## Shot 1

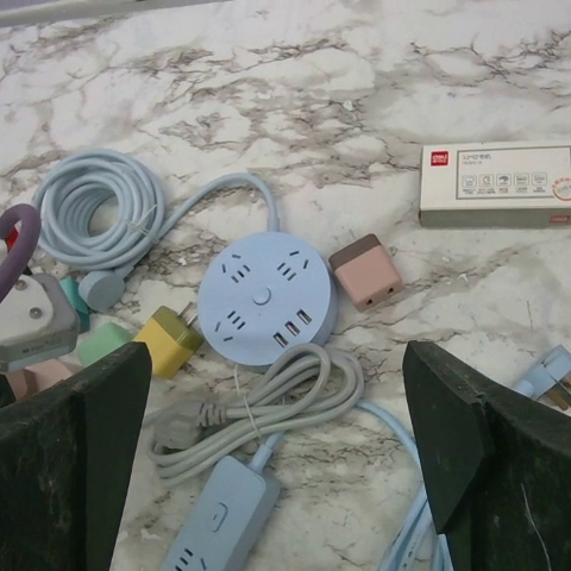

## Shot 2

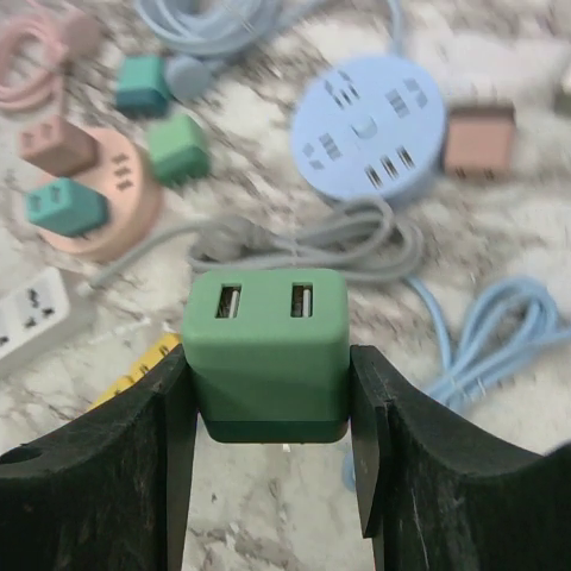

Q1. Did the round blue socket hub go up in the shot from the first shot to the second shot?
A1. yes

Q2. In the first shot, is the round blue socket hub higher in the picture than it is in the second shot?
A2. no

